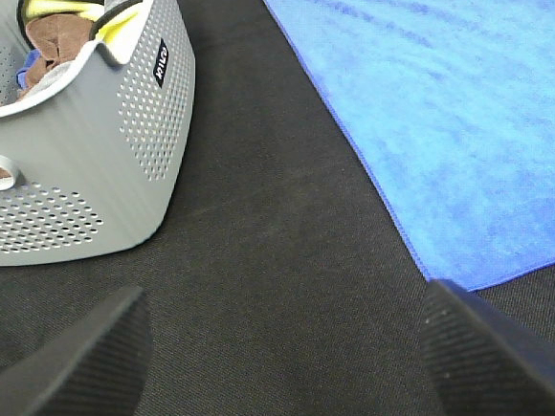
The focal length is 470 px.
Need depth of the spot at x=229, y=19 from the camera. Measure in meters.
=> Approx. 0.695 m.
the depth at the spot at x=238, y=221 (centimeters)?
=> Approx. 45.9 cm.
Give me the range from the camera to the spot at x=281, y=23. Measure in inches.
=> Approx. 26.1 in.
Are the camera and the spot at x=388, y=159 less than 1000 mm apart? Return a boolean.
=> True
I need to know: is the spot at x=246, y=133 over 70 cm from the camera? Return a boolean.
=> False
